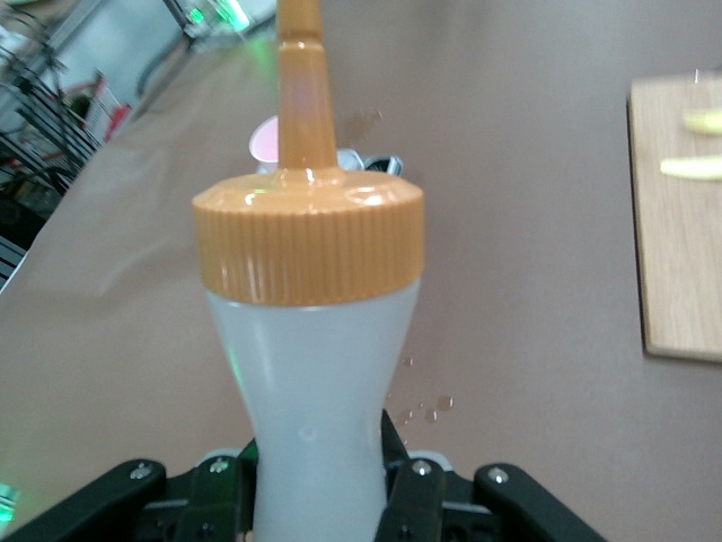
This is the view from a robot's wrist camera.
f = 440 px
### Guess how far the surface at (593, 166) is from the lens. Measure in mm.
Its depth is about 484 millimetres.

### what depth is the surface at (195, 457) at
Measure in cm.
44.4 centimetres or so.

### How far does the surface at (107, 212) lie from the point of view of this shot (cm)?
Close to 70.9 centimetres.

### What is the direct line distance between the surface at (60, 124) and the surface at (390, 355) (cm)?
I'd say 161.4 centimetres.

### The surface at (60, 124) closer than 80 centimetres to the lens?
no

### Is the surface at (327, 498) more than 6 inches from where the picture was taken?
no

